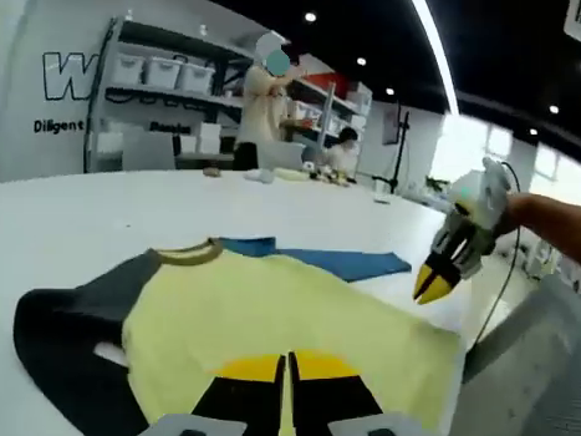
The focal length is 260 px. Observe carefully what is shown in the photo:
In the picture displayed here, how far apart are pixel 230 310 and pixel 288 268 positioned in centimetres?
14.8

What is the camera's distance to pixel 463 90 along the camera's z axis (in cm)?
401.5

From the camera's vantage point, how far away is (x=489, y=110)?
164.05 inches

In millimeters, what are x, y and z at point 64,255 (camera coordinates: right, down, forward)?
(-355, 52, 297)

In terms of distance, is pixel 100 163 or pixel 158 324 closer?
pixel 158 324

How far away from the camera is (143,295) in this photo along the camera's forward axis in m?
0.267

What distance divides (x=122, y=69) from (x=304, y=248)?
205.2cm

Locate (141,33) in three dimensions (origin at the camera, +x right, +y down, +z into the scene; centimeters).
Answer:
(-127.4, -162.9, 159.1)

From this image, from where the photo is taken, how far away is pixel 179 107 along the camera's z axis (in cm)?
257.7

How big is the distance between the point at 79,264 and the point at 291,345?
32.3 cm

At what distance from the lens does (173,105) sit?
8.224 ft

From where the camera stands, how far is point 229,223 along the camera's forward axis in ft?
1.949

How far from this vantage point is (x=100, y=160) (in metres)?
1.551

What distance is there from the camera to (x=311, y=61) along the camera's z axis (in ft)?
13.718

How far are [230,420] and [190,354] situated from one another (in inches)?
7.26

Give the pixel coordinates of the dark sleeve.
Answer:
(70, 335)

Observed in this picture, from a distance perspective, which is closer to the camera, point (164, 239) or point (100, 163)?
point (164, 239)

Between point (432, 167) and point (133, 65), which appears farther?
point (432, 167)
